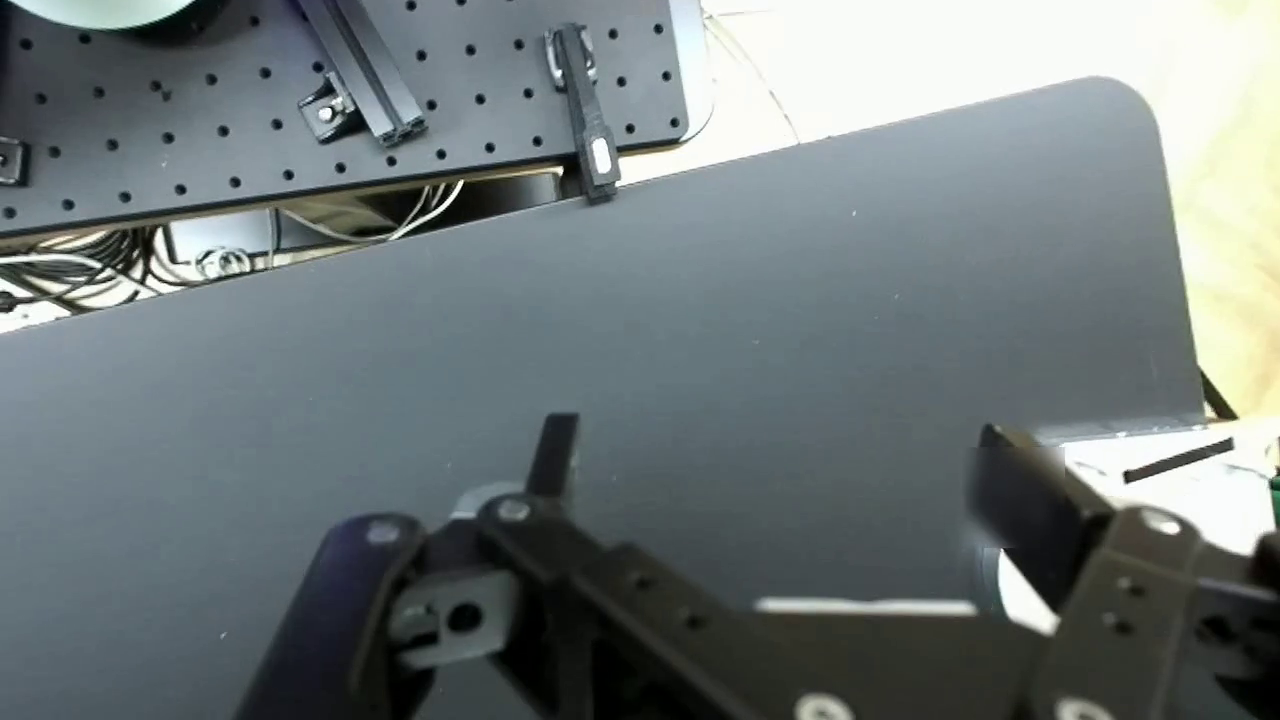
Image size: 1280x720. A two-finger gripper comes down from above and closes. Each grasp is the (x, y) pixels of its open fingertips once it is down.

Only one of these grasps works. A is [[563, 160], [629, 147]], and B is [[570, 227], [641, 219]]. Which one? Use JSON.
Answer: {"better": "A", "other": "misses"}

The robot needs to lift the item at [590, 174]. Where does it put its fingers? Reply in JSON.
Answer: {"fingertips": [[562, 148], [618, 127]]}

